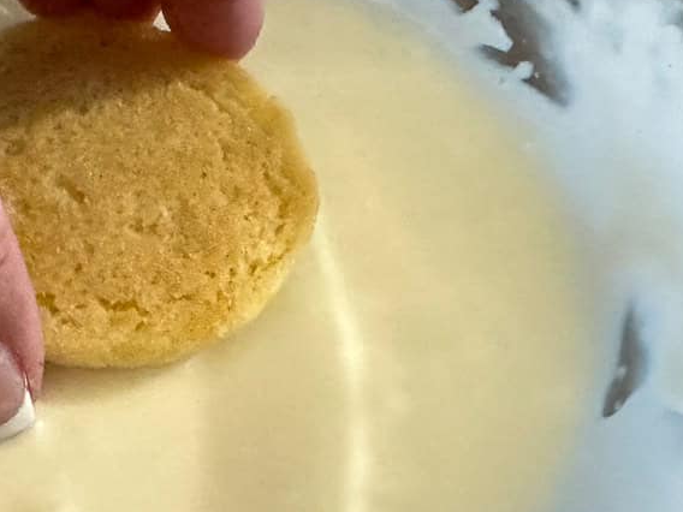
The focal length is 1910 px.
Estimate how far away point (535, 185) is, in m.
0.265
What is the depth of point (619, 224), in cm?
26.0
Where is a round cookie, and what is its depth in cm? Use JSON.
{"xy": [137, 186], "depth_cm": 24.1}
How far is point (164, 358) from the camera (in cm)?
23.5
